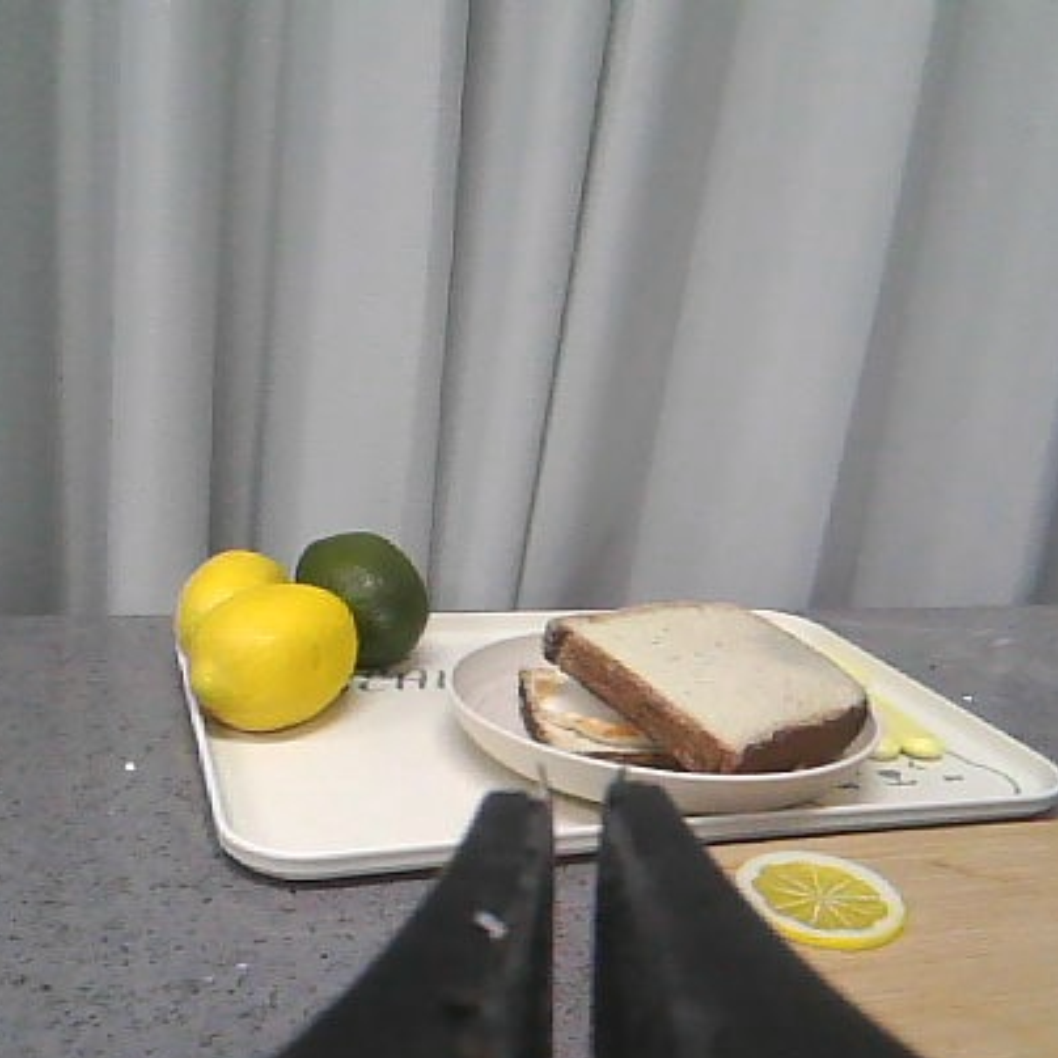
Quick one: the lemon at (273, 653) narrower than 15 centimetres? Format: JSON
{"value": true}
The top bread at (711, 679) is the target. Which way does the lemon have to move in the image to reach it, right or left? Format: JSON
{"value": "right"}
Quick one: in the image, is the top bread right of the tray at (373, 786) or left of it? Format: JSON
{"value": "right"}
